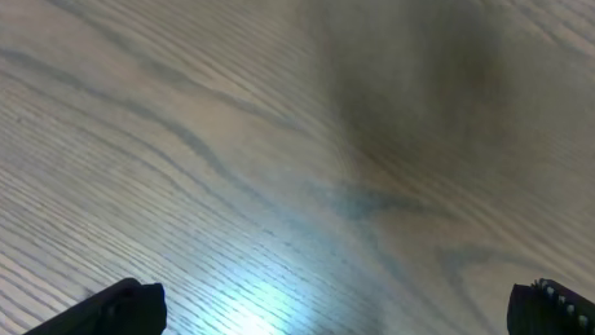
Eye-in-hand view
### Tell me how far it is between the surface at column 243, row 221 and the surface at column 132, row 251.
92 mm

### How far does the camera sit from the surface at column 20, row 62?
384 mm

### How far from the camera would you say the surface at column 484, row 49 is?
353 mm

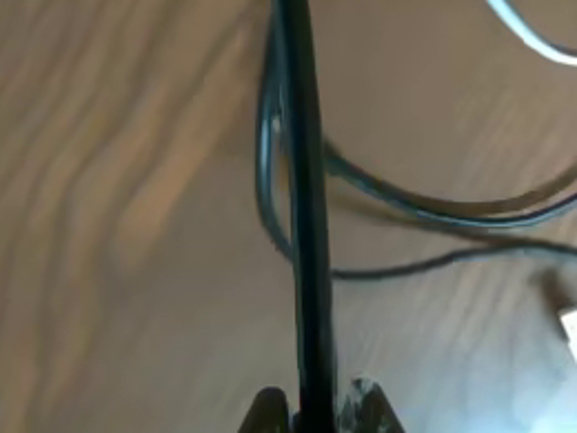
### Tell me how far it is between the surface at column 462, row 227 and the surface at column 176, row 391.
143 mm

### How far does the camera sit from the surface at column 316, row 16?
302 mm

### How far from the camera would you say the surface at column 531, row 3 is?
293 mm

